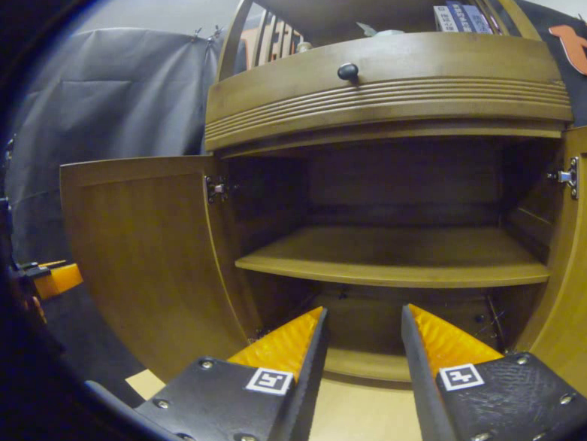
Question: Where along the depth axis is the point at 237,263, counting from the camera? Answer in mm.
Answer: Approx. 448 millimeters.

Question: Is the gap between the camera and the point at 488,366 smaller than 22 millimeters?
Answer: No.

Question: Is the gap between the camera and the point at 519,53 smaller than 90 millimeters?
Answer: No.

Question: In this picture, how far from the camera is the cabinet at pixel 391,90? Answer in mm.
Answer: Approx. 224 millimeters.

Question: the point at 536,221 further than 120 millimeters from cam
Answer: Yes.

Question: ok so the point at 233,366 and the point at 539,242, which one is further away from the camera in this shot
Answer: The point at 539,242.

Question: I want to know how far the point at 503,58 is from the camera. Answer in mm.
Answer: Approx. 138 millimeters.

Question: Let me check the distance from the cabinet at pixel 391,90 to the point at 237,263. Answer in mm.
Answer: Approx. 403 millimeters.

